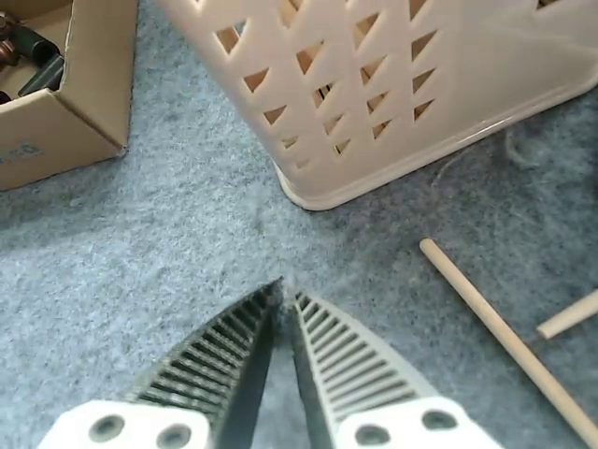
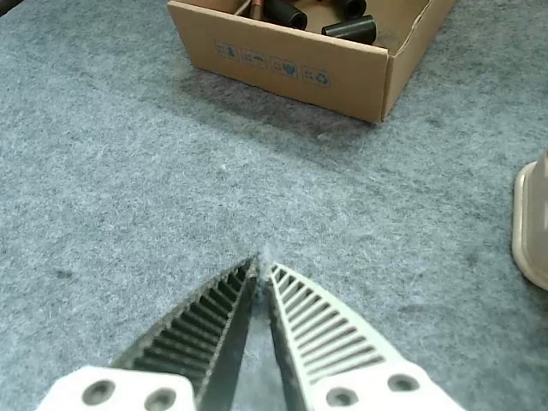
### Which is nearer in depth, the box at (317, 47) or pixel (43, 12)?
the box at (317, 47)

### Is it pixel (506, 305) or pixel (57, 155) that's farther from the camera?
pixel (57, 155)

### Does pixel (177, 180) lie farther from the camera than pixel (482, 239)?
yep

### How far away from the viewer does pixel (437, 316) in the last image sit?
around 17.5 cm

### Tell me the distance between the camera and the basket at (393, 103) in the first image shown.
around 13.9 cm

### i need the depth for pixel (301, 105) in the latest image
around 25.5 cm

